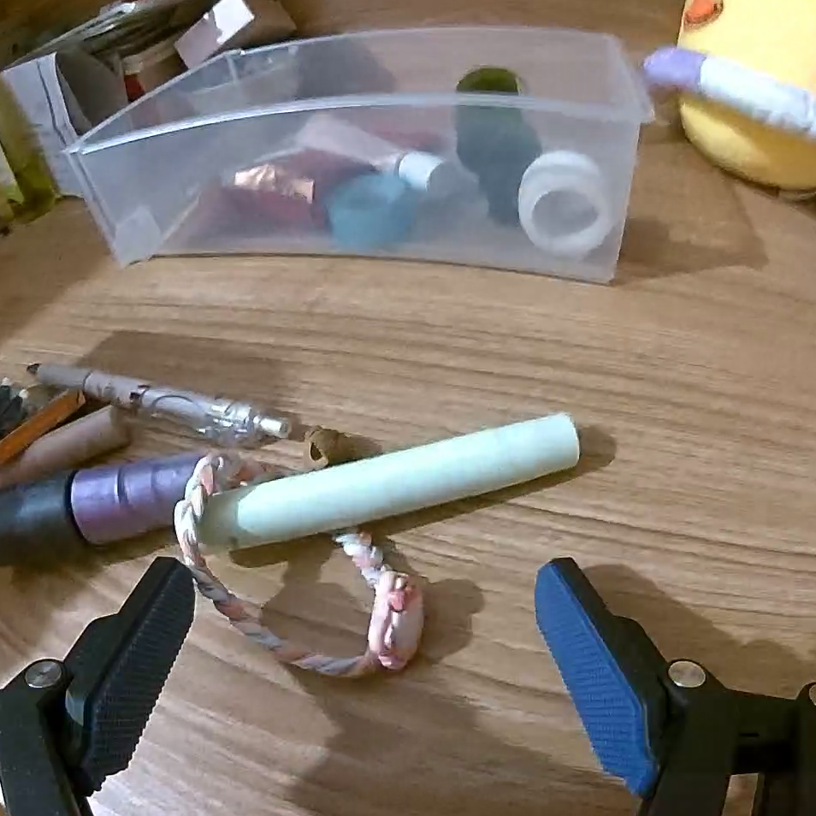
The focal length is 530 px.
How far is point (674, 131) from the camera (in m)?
0.270
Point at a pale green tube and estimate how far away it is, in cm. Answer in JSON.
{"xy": [353, 494], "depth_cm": 13.1}
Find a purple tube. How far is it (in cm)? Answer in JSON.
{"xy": [115, 502], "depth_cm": 13.8}
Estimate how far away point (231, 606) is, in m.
0.123
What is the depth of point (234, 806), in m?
0.099
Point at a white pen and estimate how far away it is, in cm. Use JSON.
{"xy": [225, 421], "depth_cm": 16.6}
